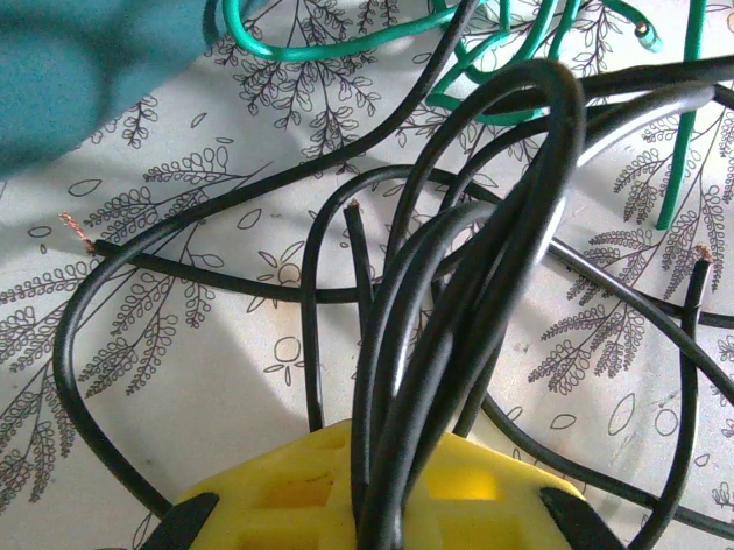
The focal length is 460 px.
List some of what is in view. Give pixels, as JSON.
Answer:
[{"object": "black cables", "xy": [459, 286]}, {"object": "green cables", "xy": [493, 42]}]

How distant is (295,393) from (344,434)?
19 mm

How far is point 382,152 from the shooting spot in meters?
0.110

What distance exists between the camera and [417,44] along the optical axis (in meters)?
0.117

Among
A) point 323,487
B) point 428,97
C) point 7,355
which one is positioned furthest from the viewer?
point 428,97

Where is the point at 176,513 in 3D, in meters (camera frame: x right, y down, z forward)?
(-0.025, 0.032, 0.060)

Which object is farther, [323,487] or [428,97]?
[428,97]

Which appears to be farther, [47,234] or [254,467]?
[47,234]

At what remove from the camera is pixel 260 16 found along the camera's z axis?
113mm

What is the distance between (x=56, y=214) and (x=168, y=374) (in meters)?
0.043

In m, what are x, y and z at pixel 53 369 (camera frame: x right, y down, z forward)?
(-0.064, 0.019, 0.092)

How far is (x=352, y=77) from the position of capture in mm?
113

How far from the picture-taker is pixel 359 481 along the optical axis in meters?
0.061

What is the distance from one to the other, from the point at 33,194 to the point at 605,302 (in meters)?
0.134

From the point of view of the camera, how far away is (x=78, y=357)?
94 mm

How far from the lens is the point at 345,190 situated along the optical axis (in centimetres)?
10.3

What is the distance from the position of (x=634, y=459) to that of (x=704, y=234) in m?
0.061

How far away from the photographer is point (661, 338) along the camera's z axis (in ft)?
0.359
